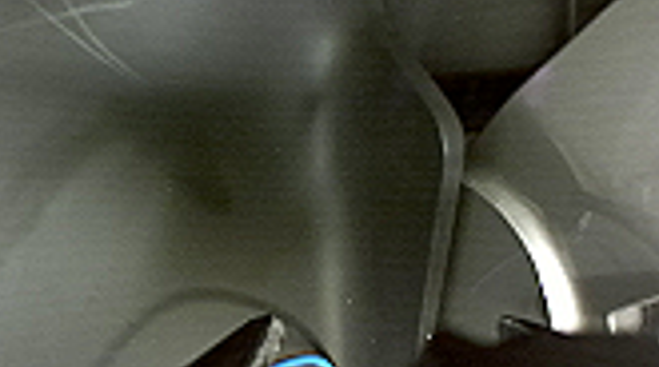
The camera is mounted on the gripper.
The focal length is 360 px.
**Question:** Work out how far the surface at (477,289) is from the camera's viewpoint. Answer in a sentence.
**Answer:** It's roughly 14.8 cm from the lens.

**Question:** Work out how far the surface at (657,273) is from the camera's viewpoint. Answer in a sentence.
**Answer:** It's roughly 10.2 cm from the lens.

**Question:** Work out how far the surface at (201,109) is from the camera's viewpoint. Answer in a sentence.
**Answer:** It's roughly 12.6 cm from the lens.

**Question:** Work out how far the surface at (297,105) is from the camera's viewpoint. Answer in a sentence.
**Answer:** It's roughly 14.2 cm from the lens.

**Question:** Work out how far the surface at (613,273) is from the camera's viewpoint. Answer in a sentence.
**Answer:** It's roughly 11.1 cm from the lens.

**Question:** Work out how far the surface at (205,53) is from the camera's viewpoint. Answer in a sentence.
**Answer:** It's roughly 12.2 cm from the lens.

